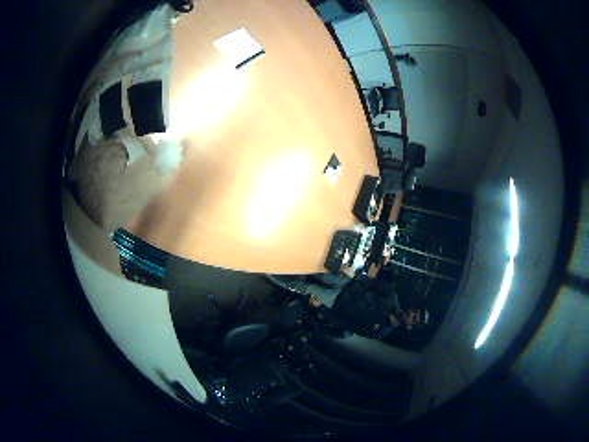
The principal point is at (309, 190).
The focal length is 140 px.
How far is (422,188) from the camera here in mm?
3840

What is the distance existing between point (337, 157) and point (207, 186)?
757 mm

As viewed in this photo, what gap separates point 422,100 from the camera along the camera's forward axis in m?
1.798

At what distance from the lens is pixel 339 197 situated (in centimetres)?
100.5

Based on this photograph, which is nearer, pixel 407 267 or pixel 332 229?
pixel 332 229

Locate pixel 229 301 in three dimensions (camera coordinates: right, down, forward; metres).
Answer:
(-0.990, 1.369, 1.185)

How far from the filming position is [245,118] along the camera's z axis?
0.420 m

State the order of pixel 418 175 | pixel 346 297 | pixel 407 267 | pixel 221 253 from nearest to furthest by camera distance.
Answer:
pixel 221 253
pixel 346 297
pixel 407 267
pixel 418 175

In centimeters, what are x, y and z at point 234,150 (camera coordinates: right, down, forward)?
(-25.7, -12.9, 41.7)

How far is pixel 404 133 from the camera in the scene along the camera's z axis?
8.325ft

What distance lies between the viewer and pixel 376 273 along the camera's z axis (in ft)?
9.374

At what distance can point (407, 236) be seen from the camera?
369.3 centimetres

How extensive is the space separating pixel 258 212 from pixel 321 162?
43.8cm

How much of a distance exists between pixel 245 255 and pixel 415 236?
4894mm

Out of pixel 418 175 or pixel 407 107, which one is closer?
pixel 407 107

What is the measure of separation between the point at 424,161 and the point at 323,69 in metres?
1.249

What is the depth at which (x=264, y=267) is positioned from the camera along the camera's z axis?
586 millimetres

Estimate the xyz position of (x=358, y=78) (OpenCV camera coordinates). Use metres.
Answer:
(0.917, -2.132, 2.116)

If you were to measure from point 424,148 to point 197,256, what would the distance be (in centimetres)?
182.6

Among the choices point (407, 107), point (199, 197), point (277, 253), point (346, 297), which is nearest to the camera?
point (199, 197)

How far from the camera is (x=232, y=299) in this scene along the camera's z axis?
4.009 ft

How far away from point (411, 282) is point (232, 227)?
431.3 centimetres
